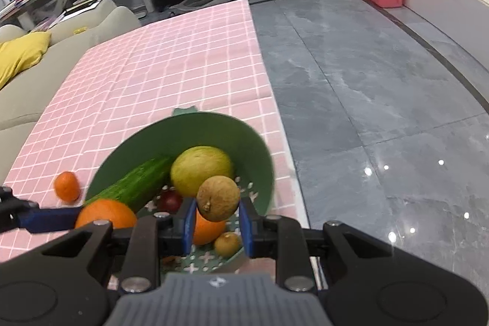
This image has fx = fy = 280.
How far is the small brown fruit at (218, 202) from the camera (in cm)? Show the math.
Real span ~ 2.5 cm
Endpoints: (218, 175), (218, 222)
Span in the image = 222 - 175 = 47 px
Depth = focal length * real span / span in the image = 280 * 2.5 / 47 = 14.9 cm
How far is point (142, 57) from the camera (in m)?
0.694
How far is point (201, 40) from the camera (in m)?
0.663
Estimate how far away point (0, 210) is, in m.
0.130
